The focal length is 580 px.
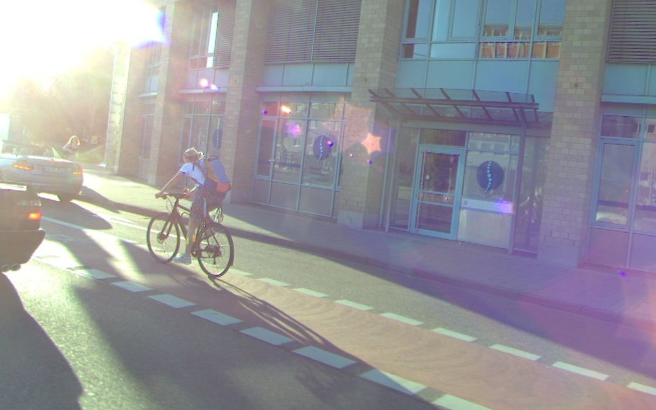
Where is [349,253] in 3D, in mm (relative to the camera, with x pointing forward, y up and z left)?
(11229, -906, -439)

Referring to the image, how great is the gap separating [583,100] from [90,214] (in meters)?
11.3

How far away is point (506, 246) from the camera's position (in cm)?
1331

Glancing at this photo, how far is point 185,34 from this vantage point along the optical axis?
23.0m

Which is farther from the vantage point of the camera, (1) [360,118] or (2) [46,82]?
(2) [46,82]

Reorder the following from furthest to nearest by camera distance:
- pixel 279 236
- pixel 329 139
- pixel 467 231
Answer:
pixel 329 139 → pixel 467 231 → pixel 279 236

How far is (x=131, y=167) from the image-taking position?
91.5 feet

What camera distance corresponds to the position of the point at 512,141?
43.5 ft

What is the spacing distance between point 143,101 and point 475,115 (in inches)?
732

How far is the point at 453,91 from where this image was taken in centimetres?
1417

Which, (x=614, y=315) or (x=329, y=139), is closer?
(x=614, y=315)

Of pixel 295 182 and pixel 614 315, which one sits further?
pixel 295 182

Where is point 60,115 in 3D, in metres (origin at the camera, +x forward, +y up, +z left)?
(85.67, 12.04, 36.60)

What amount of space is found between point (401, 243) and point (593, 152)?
15.2 feet

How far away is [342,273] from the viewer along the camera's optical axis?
9578 millimetres

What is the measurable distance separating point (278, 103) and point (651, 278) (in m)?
11.9

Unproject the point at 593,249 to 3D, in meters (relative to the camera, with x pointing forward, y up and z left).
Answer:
(12.13, -0.96, -5.86)

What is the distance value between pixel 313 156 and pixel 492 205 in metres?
6.04

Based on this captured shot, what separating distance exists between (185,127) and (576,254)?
1633 centimetres

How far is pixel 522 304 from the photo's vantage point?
8611 millimetres

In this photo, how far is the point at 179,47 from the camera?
22904 mm

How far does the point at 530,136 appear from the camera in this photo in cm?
1282

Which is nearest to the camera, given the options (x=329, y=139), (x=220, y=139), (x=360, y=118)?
(x=360, y=118)
